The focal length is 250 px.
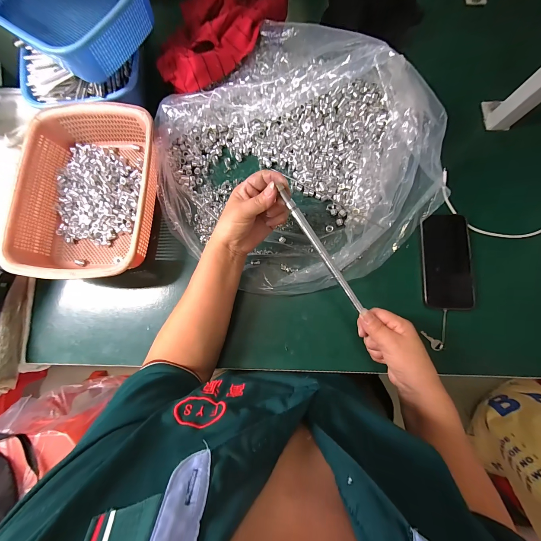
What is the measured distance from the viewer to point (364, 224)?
0.417 metres

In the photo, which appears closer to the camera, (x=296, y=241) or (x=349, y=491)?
(x=349, y=491)

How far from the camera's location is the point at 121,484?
16.6 cm

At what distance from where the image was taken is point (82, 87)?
42.5 centimetres

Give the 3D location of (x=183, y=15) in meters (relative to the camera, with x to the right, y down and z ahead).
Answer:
(-0.188, -0.549, 0.528)

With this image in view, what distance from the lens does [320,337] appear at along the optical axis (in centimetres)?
40.2

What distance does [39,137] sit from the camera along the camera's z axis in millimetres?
416

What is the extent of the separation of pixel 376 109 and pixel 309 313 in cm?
36.9

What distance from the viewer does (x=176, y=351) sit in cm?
32.5

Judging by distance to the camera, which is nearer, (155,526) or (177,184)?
(155,526)

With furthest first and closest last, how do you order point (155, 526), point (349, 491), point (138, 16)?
1. point (138, 16)
2. point (349, 491)
3. point (155, 526)

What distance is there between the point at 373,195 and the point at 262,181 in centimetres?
21.0

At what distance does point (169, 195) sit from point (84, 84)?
9.38 inches

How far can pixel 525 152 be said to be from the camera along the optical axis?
1.421 feet

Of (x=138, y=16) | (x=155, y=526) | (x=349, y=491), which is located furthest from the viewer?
(x=138, y=16)

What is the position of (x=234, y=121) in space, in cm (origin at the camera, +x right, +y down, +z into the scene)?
(-6.6, -27.4, 45.1)

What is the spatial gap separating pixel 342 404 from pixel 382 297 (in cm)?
22.3

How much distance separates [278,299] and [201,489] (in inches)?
11.22

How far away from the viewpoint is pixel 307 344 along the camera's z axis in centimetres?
40.3

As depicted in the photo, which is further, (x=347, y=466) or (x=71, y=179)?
(x=71, y=179)

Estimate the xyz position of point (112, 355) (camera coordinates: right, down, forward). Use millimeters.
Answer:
(-261, 141, 406)

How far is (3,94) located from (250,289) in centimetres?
63.4

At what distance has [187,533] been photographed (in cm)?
13.3
